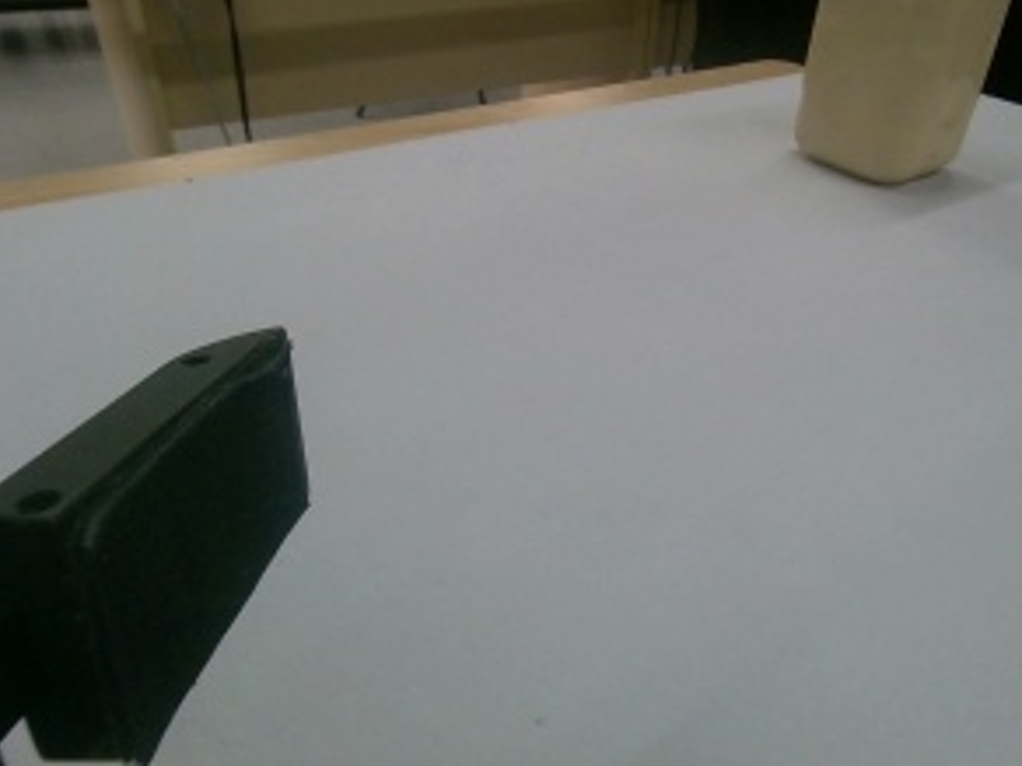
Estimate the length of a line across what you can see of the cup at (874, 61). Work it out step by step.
True size: about 10.3 cm
Endpoints: (808, 44), (981, 90)
Size in pixels = sqrt((981 - 808)^2 + (90 - 44)^2) = 179 px
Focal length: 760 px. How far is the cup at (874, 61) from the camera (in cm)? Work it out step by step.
Distance = focal length * true size / size in pixels = 760 * 10.3 / 179 = 43.7 cm
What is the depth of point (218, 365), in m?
0.082
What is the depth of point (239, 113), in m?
1.468
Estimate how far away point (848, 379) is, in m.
0.283
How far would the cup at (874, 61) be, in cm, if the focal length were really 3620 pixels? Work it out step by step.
Distance = focal length * true size / size in pixels = 3620 * 10.3 / 179 = 208.3 cm
